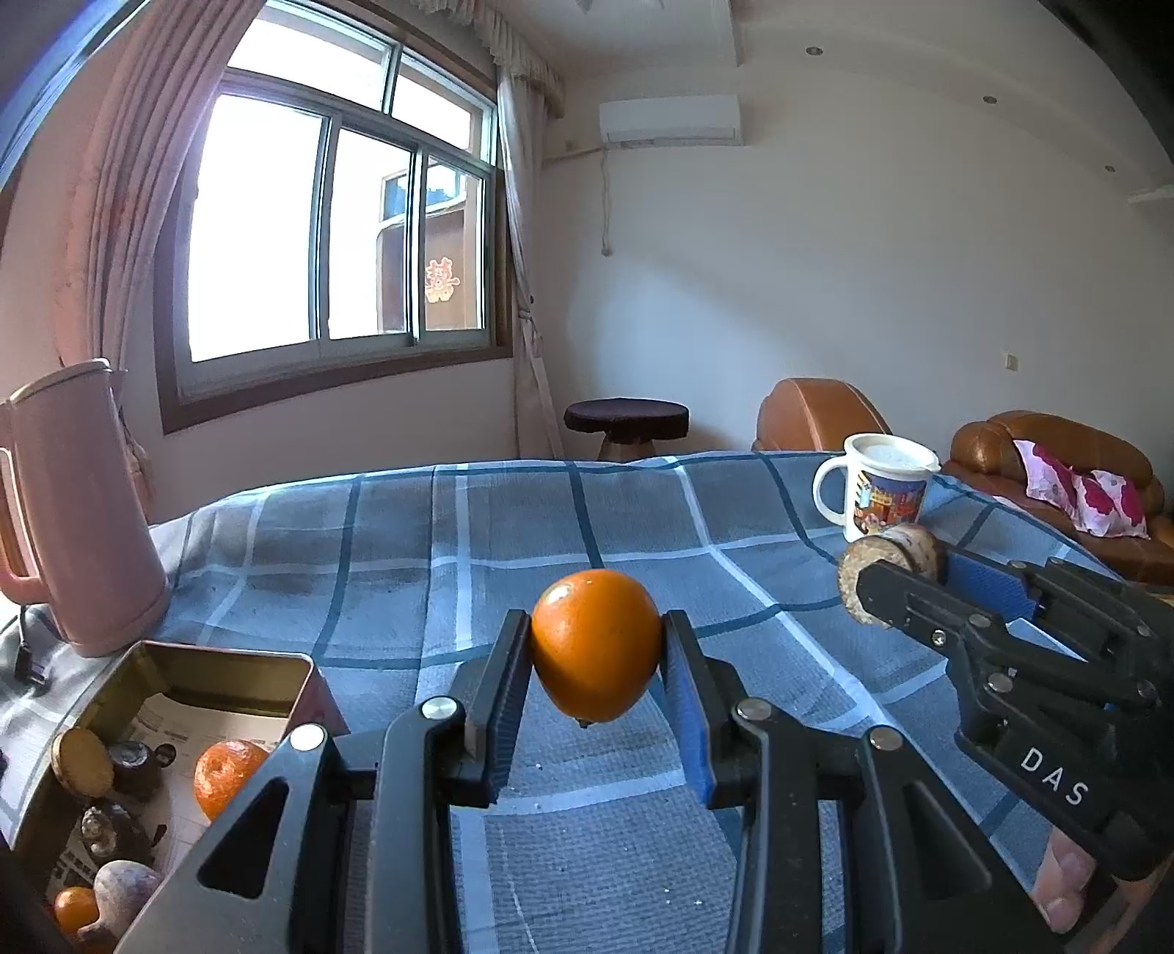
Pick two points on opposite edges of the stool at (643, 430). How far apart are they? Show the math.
Actual span ~ 55.4 cm
Edges: (571, 430), (687, 430)
Span in pixels = 687 - 571 = 116 px
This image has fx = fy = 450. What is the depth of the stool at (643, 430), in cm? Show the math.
Depth = focal length * actual span / span in pixels = 450 * 55.4 / 116 = 214.9 cm
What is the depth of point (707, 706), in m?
0.079
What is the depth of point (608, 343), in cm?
249.8
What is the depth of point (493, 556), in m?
0.356
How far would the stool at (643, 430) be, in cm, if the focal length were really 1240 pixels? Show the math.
Depth = focal length * actual span / span in pixels = 1240 * 55.4 / 116 = 592.2 cm
